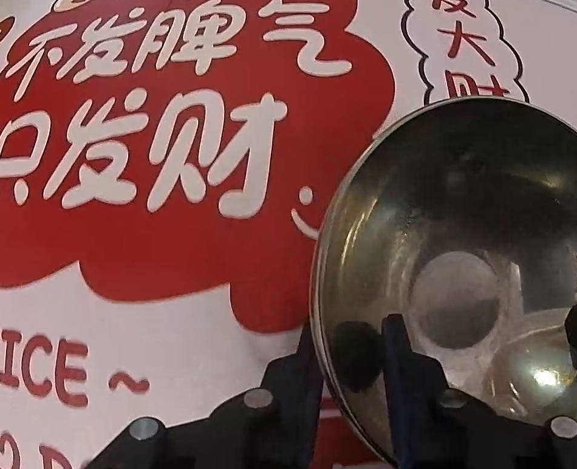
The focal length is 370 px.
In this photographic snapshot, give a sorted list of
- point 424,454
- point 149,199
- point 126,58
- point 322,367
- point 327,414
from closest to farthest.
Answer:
point 424,454, point 322,367, point 327,414, point 149,199, point 126,58

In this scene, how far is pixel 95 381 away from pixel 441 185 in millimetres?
172

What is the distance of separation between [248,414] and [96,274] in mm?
126

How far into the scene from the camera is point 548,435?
5.5 cm

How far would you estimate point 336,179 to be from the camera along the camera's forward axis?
178 mm

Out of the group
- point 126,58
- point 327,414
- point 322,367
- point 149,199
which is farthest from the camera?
point 126,58

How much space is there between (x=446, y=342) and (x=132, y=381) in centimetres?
13.6

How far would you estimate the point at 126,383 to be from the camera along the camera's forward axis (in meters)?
0.148

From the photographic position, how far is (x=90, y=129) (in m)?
0.198

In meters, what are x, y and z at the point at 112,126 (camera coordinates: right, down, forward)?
(-0.106, -0.062, 0.198)

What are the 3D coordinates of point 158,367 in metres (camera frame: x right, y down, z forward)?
(-0.059, 0.057, 0.150)

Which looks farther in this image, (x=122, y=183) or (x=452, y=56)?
(x=452, y=56)

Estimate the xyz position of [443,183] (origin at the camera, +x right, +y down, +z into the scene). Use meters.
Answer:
(0.056, -0.019, 0.127)

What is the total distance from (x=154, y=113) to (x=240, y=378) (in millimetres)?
149

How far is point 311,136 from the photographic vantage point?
18.7 centimetres

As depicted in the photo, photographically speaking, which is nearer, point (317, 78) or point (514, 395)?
point (514, 395)

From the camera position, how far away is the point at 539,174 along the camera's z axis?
0.116 m

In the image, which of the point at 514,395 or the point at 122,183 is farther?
the point at 122,183

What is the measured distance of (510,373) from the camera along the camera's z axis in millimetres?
120

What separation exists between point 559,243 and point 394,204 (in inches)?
2.81

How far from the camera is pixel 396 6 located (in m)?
0.228

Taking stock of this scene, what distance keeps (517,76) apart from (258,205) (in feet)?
0.633

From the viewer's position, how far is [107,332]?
0.156 metres
